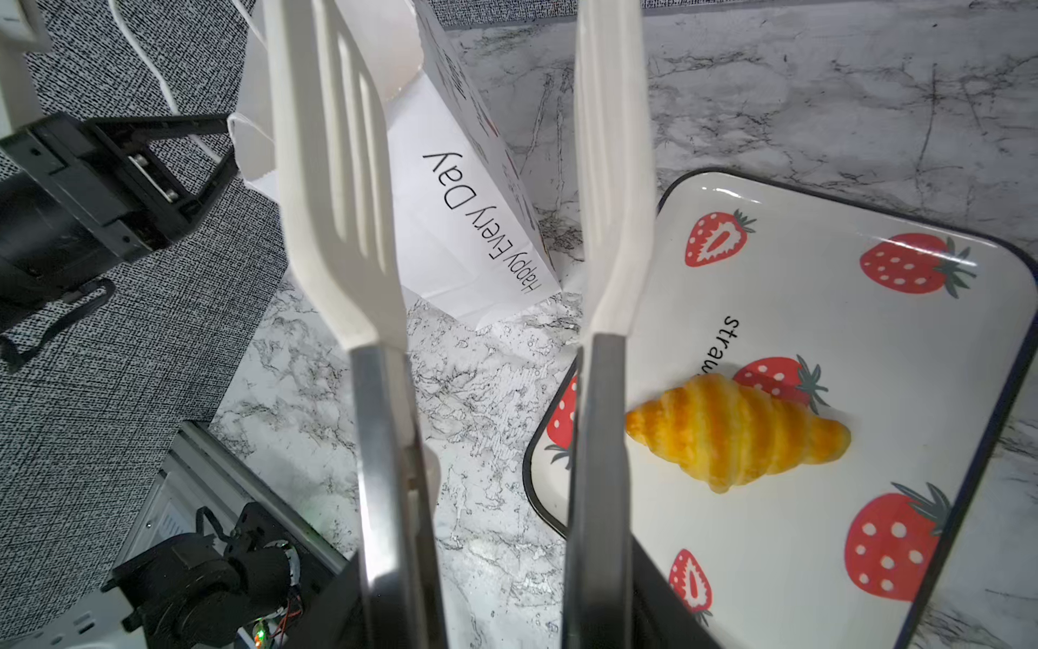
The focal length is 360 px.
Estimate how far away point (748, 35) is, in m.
0.406
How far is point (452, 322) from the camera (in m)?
0.444
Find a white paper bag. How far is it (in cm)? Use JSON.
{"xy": [473, 262], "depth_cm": 29.7}
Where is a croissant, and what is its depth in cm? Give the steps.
Location: (715, 426)
Opposite edges: (715, 492), (752, 388)
Size in pixels = sqrt((752 - 715)^2 + (492 - 388)^2) = 110 px
True size ≈ 7.8 cm
Distance from the camera = focal length * true size / size in pixels = 360 * 7.8 / 110 = 25.5 cm
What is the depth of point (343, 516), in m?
0.423
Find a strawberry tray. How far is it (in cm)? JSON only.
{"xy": [866, 312], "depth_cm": 29.2}
